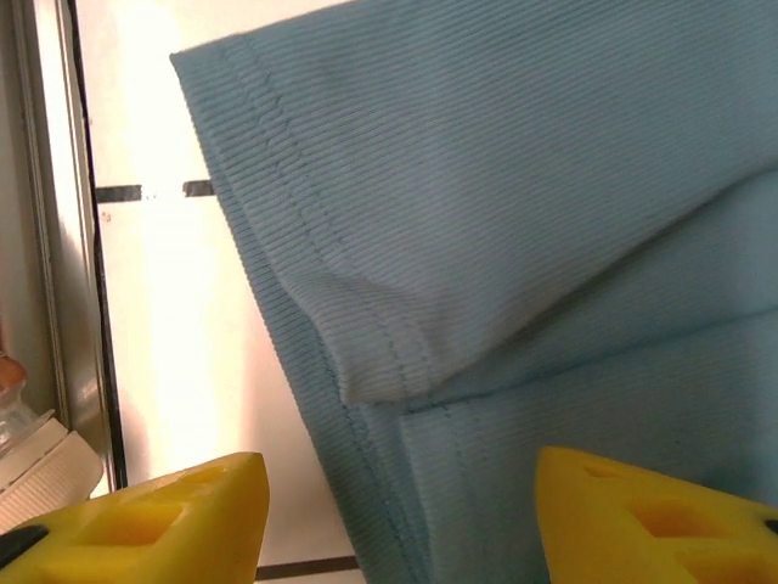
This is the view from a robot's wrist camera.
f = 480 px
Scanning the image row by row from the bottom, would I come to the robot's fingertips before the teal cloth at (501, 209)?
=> Yes.
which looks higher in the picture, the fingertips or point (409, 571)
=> The fingertips are higher in the picture.
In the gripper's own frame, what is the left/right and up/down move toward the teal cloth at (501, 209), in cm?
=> It's 2.6 cm right and 3.9 cm up in the gripper's frame.
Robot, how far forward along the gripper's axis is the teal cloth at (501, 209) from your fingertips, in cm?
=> Roughly 4.8 cm ahead of the tips.
